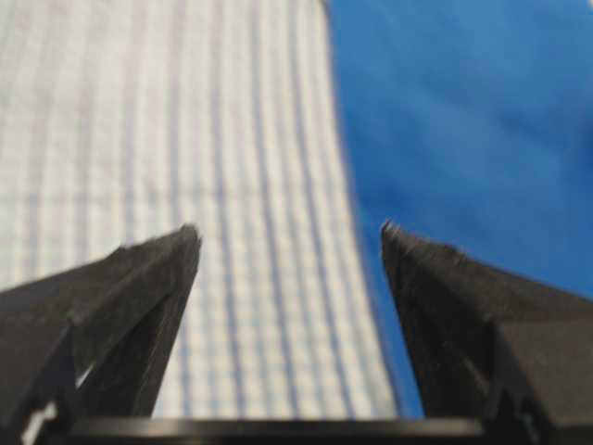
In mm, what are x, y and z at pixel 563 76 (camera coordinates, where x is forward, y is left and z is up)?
(427, -202, 104)

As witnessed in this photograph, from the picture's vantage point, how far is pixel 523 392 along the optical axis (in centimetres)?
8.5

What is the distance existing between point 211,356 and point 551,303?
231 mm

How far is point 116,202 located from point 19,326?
26.3 centimetres

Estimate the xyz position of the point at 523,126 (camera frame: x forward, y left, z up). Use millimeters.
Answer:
(400, -161, 63)

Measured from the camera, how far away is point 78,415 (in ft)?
0.307

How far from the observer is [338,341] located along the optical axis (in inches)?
12.45

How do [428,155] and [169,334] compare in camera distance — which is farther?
[428,155]

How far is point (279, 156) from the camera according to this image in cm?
37.2

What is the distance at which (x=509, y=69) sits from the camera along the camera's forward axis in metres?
0.426

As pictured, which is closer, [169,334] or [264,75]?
[169,334]

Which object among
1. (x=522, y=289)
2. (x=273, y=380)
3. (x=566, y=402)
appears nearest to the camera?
(x=566, y=402)

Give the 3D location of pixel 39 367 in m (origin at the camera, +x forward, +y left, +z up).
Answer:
(0.088, 0.037, -0.022)

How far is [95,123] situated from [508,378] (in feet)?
1.094

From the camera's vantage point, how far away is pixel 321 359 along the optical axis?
0.311 metres

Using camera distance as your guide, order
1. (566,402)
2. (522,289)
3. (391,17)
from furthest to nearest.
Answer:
(391,17) → (522,289) → (566,402)

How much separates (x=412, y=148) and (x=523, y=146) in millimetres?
76

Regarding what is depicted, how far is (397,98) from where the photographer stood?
1.326ft

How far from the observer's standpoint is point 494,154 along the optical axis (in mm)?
386

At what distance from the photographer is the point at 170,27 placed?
41.7cm

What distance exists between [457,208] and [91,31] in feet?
0.898

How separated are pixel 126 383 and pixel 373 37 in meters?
0.361

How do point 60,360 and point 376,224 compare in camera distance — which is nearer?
point 60,360
